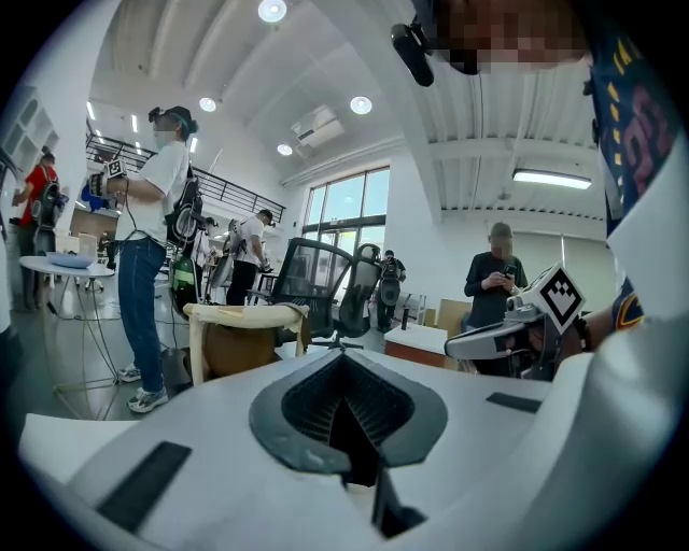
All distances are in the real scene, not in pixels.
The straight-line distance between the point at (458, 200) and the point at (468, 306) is 6.9 feet.
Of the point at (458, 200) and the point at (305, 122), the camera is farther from the point at (305, 122).
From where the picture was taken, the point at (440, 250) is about 10.3 feet away.
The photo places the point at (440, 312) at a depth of 9.8 feet.
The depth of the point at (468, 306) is 8.8 feet.
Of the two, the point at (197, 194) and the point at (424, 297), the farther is the point at (424, 297).
